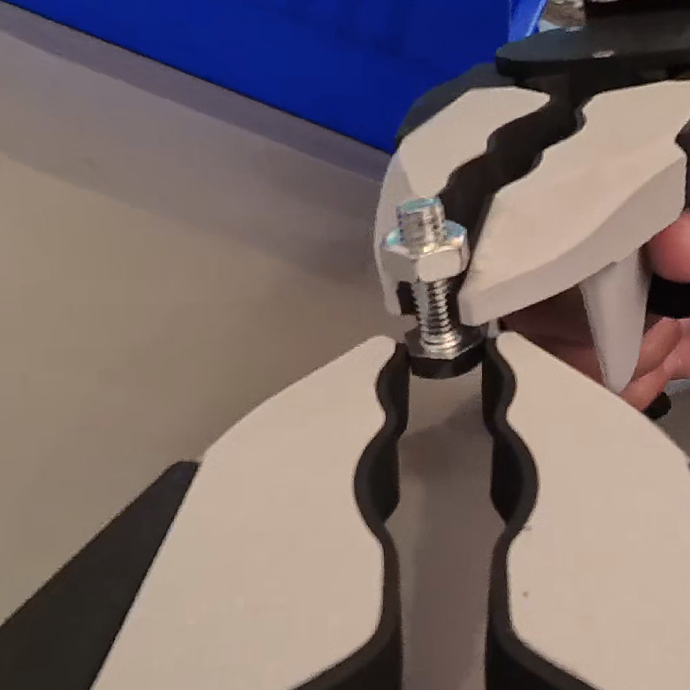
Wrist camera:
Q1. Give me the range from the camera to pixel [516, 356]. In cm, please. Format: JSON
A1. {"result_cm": 11}

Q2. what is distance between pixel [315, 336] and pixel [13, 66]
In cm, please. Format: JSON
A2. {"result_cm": 21}

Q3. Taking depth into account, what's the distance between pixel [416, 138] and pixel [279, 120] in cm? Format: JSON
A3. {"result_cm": 23}

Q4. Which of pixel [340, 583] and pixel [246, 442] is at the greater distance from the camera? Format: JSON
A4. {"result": "pixel [246, 442]"}

